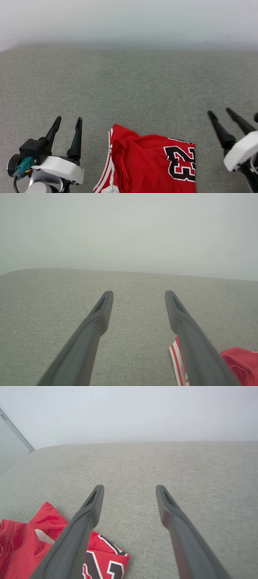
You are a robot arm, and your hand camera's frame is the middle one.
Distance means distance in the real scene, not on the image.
1. What distance is there between the spot at 129,299 and the spot at 165,337?
12.6 cm
2. What distance is there between the spot at 132,201 and the spot at 236,239?
49.9 cm
3. What distance is there between the spot at 137,228 and the spot at 99,240?
16.5 cm
